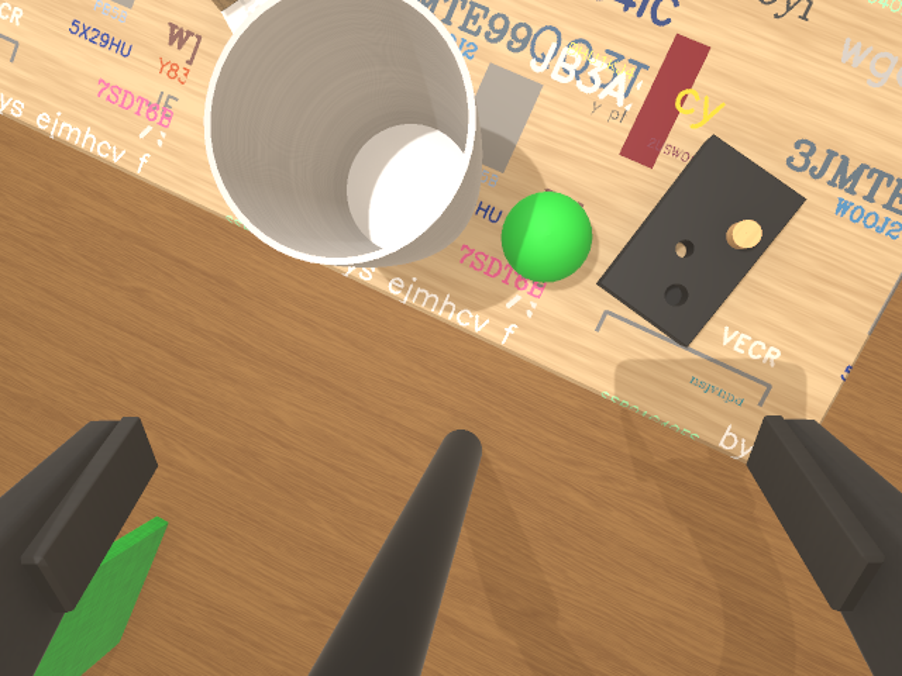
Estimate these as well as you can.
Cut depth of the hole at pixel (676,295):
12 mm
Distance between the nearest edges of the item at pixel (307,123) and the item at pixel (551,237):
14 mm
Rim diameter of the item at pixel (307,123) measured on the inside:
79 mm
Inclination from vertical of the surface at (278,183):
4°
